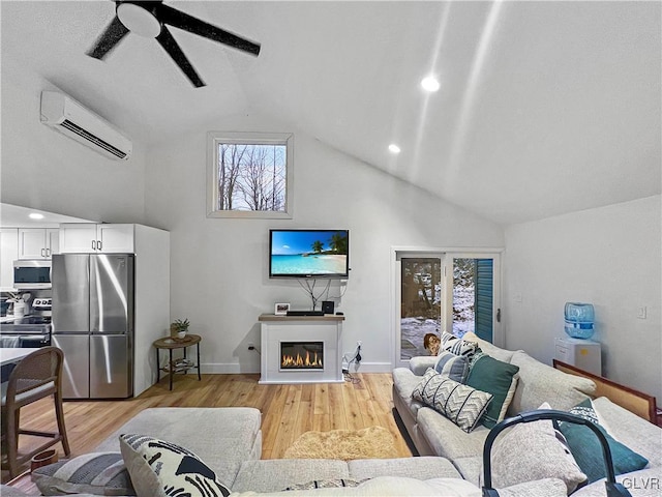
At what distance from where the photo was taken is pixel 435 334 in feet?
15.7

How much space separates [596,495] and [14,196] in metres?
4.07

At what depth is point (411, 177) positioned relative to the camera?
177 inches

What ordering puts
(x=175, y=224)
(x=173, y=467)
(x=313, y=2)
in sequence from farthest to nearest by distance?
(x=175, y=224)
(x=313, y=2)
(x=173, y=467)

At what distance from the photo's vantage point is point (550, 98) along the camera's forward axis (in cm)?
204

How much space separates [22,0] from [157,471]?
3227mm

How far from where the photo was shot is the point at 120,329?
12.1ft

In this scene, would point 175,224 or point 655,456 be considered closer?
point 655,456

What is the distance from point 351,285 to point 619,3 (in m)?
3.76

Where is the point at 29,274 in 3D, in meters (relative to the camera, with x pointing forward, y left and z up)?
(3.90, 3.65, -0.32)

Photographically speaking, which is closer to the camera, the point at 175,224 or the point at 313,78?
the point at 313,78

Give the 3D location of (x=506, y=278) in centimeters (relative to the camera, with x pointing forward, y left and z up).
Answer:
(471, -257, -43)

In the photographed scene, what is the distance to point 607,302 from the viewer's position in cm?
294

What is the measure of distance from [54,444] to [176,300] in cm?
215

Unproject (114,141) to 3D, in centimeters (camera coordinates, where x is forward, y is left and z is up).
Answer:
(360, 242, 120)

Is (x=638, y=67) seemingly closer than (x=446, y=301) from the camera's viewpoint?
Yes

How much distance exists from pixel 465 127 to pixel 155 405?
13.8 ft

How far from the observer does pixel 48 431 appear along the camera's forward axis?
9.75ft

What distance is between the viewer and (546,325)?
3785 millimetres

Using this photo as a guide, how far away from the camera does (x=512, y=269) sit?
4.57m

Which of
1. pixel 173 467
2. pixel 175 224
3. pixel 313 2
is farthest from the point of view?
pixel 175 224

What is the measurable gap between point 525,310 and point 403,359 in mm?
1769

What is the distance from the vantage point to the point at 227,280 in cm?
463
